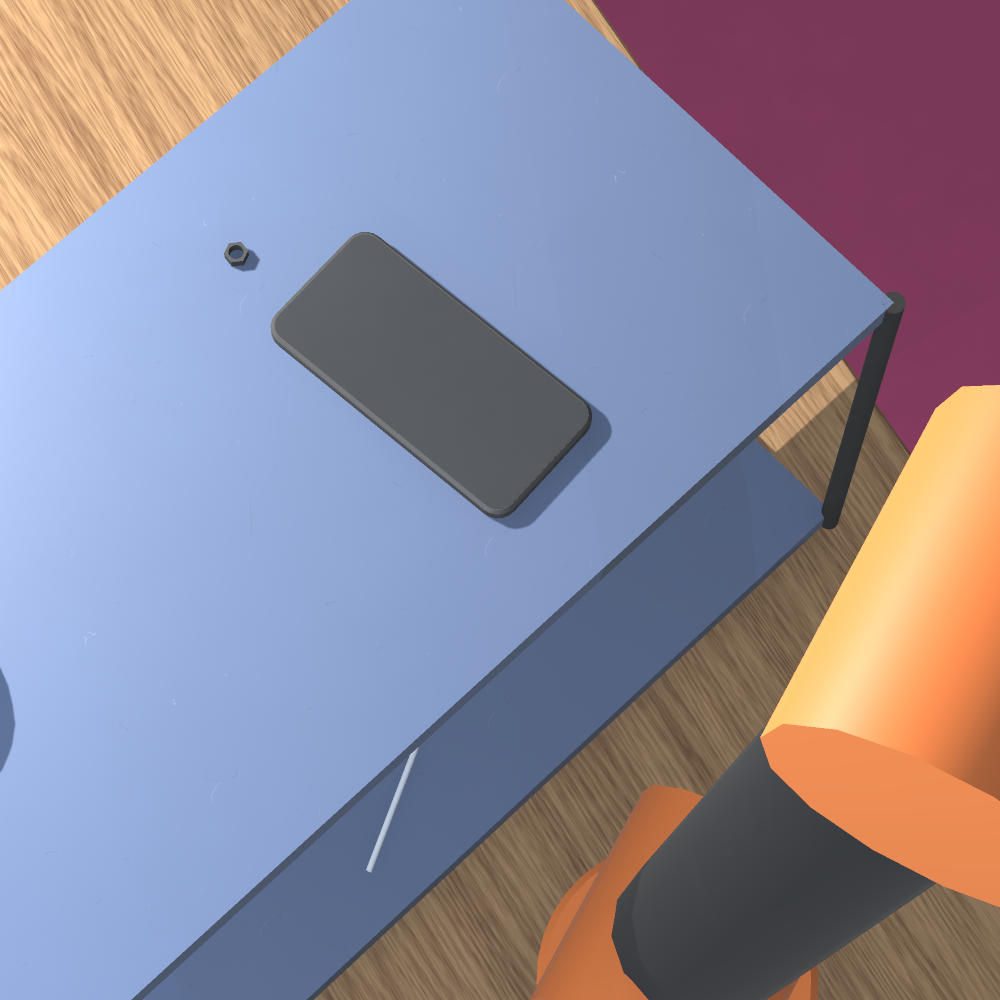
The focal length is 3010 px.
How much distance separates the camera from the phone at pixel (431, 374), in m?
1.35
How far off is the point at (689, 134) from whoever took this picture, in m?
1.40
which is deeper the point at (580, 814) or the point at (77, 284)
point at (580, 814)
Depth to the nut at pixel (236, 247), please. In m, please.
1.37
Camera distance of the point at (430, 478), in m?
1.34
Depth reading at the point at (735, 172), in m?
1.39
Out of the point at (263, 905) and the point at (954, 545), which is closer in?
point at (954, 545)
